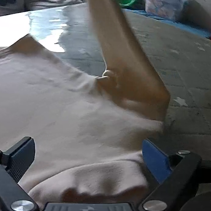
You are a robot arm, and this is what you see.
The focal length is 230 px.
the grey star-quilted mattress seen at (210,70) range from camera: 0.418 meters
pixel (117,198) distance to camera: 0.169 meters
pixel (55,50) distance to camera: 0.406 meters
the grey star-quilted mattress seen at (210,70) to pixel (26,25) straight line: 0.434 meters
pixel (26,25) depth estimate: 0.510 meters
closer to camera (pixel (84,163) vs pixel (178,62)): Pixel (84,163)
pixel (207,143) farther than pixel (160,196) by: 0.173 meters
